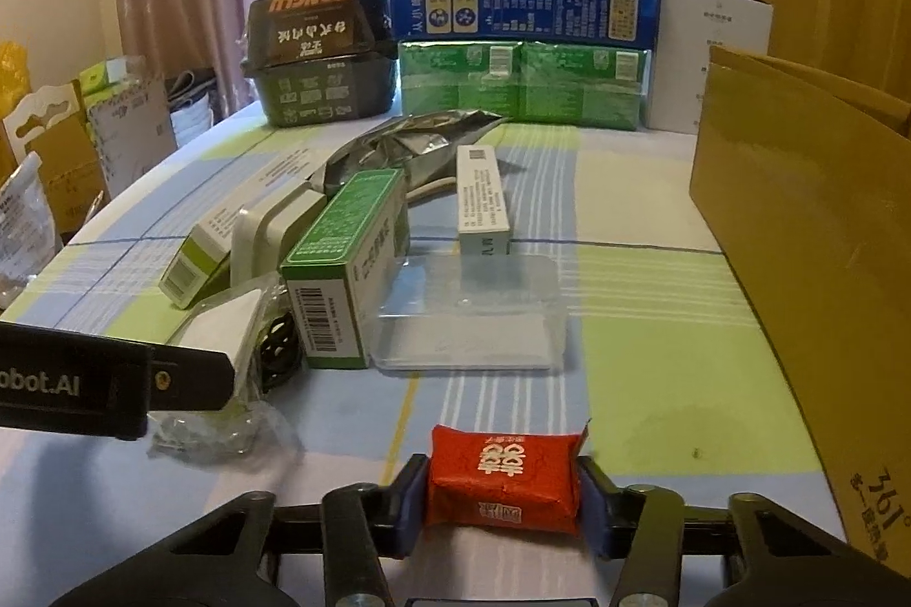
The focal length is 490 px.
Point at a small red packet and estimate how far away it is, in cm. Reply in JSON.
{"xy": [486, 476], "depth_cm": 13.0}
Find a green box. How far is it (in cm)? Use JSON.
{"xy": [339, 273], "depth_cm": 18.6}
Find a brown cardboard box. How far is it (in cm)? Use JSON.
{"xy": [866, 229], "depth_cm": 13.9}
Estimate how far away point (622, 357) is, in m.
0.225
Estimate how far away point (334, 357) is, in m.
0.213
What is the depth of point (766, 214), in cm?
22.7
